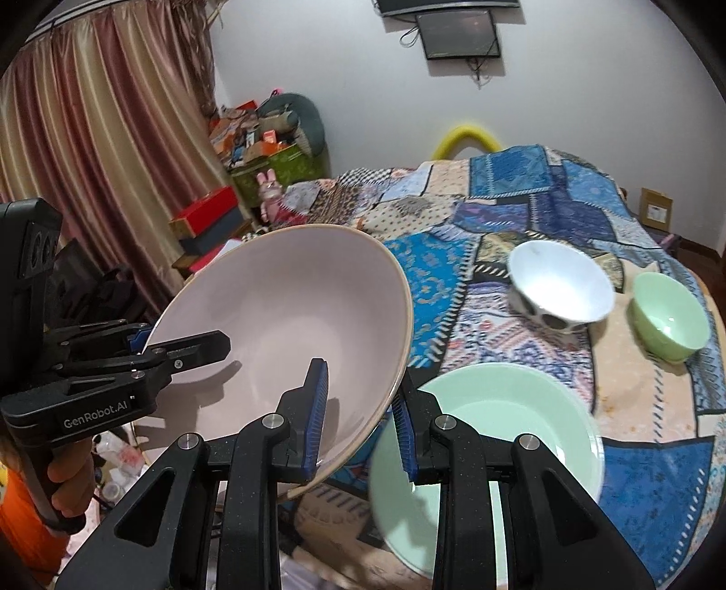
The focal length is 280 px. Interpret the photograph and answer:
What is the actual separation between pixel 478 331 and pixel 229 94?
2.340 metres

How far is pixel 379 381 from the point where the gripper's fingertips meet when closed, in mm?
18

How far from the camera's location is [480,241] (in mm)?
391

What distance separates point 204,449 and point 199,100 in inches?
88.43

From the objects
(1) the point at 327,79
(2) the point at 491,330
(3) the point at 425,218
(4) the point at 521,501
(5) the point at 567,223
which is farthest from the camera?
(1) the point at 327,79

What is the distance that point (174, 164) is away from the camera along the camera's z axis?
4.196ft

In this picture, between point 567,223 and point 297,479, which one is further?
point 567,223

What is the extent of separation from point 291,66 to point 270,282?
190.2 cm

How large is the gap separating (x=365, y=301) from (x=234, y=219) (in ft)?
3.594

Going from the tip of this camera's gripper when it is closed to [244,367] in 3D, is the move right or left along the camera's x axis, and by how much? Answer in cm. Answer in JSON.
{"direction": "left", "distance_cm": 6.8}

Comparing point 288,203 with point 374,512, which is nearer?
point 374,512

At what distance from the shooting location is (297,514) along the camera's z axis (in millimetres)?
184

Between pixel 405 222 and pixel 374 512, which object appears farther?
pixel 405 222

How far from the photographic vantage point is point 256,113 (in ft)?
4.828

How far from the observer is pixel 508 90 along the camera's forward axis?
958mm

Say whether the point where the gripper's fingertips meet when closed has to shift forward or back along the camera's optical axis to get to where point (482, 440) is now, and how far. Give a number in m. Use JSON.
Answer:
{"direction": "back", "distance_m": 0.062}

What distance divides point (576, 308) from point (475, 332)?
0.143 meters

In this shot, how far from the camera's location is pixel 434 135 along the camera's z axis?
4.389 ft

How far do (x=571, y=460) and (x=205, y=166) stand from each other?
6.316ft

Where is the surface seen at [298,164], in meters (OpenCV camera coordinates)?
(-0.339, -0.826, 1.522)

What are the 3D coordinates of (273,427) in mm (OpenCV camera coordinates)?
(-23, 36, 72)

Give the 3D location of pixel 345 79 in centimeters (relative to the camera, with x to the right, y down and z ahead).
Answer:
(-5.5, -130.3, 126.9)

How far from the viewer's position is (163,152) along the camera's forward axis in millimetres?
1209

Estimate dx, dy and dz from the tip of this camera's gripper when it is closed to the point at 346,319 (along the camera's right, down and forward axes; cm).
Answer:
(-0.5, -2.7, 1.7)

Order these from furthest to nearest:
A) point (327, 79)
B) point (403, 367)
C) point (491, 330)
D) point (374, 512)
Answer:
point (327, 79)
point (491, 330)
point (374, 512)
point (403, 367)

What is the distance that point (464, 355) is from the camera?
26.2 centimetres

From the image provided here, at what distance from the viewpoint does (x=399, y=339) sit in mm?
106
